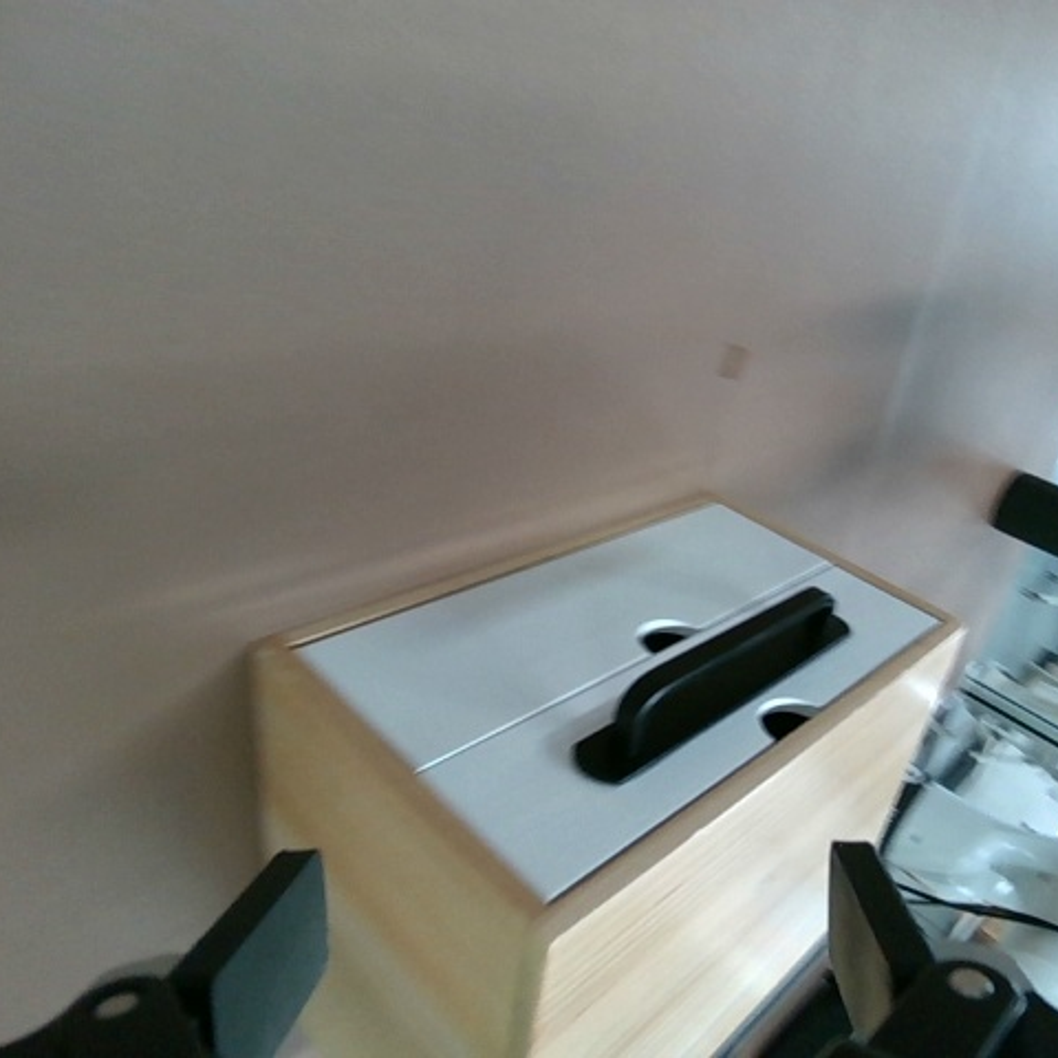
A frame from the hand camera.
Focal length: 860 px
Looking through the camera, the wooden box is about 0.30 m away.
